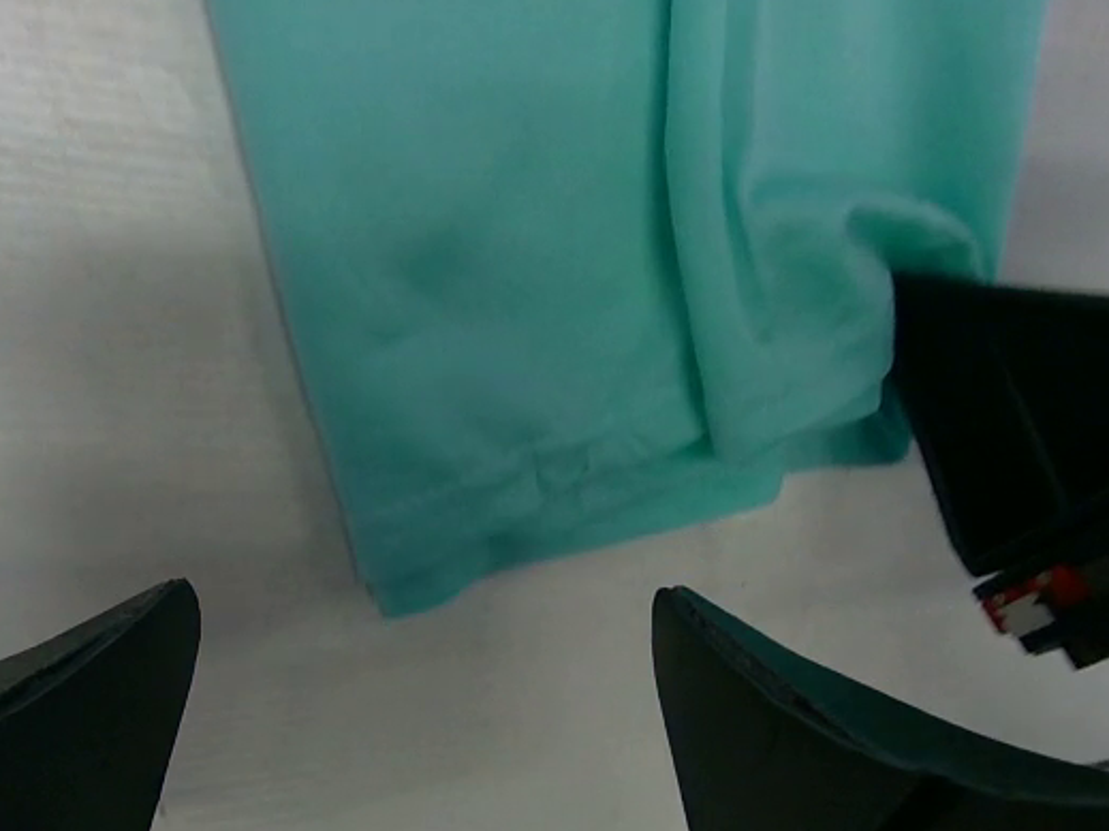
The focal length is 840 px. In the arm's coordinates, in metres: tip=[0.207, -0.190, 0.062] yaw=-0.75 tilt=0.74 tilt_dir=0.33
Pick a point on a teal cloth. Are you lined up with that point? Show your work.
Teal cloth: at (590, 225)
Spot straight below the gripper: (362, 537)
Error right in the image ≈ 0.053 m
Error up in the image ≈ 0.067 m
Image right, in the arm's axes = (cos(yaw), sin(yaw)) = (cos(-0.75), sin(-0.75)) = (0.732, -0.682)
Image up, in the arm's axes = (-sin(yaw), cos(yaw)) = (0.682, 0.732)
Move = error right × image right + error up × image up = 0.053 × (0.732, -0.682) + 0.067 × (0.682, 0.732) = (0.084, 0.013) m
New position = tip + move = (0.207, -0.190) + (0.084, 0.013) = (0.291, -0.177) m
Distance to move = √(0.084² + 0.013²) = 0.085 m
Lined up (within 0.02 m)? 0.085 ≥ 0.02, so no
